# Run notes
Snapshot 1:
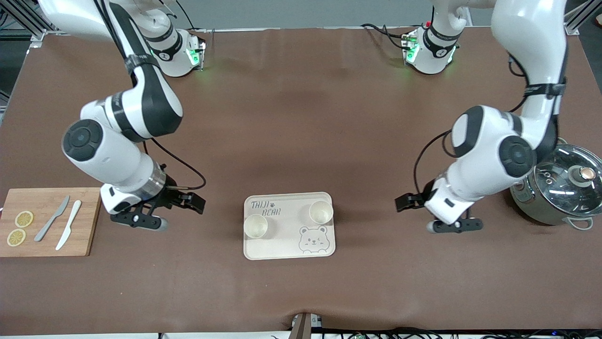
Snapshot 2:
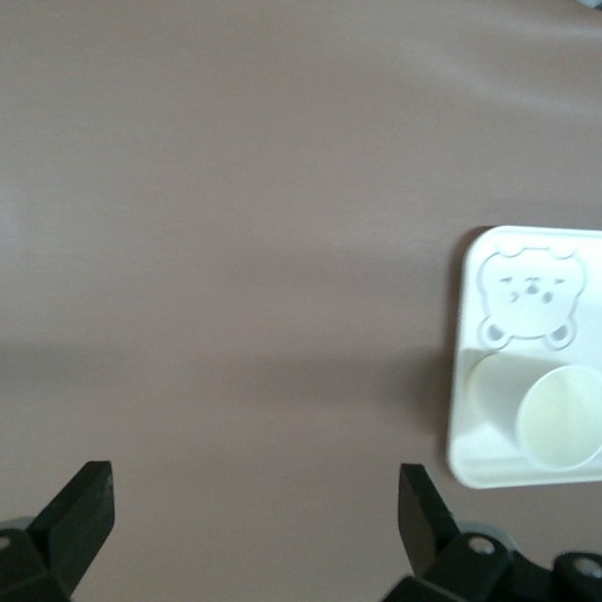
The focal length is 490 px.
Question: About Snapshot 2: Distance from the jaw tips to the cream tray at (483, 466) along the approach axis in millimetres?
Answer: 243 millimetres

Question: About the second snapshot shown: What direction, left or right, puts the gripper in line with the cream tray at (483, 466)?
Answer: Right

